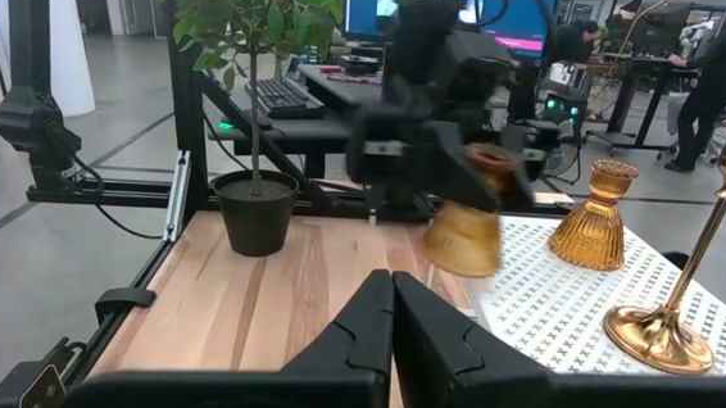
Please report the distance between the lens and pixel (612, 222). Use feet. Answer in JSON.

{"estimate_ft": 1.3}

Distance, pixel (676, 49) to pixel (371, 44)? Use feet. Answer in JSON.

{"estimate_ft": 14.3}

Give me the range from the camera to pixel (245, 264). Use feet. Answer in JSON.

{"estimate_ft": 1.9}

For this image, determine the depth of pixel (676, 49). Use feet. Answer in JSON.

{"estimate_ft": 13.8}

